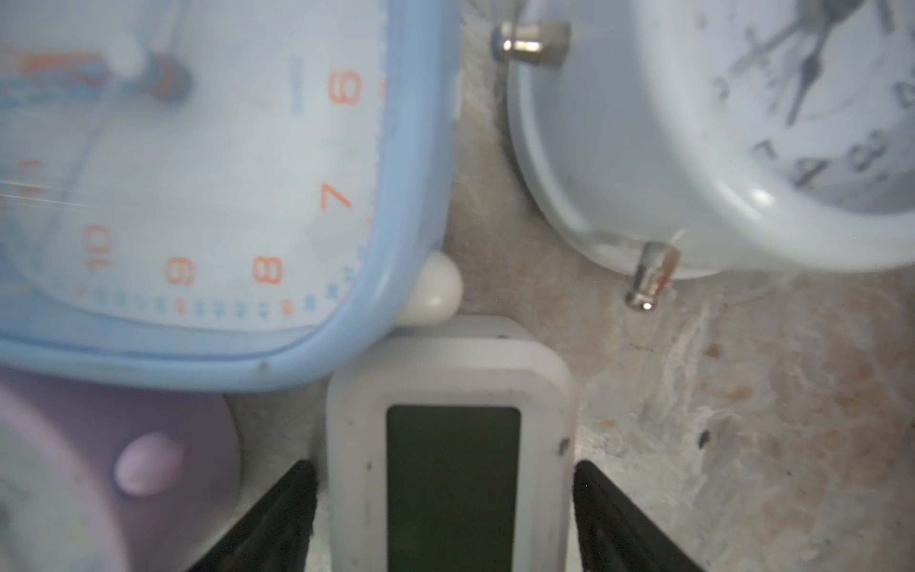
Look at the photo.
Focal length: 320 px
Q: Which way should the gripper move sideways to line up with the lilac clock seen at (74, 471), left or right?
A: left
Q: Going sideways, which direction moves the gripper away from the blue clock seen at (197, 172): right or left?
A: right
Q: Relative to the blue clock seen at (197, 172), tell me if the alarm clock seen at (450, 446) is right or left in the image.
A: right
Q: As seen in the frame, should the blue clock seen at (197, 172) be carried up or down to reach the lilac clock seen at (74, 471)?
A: down
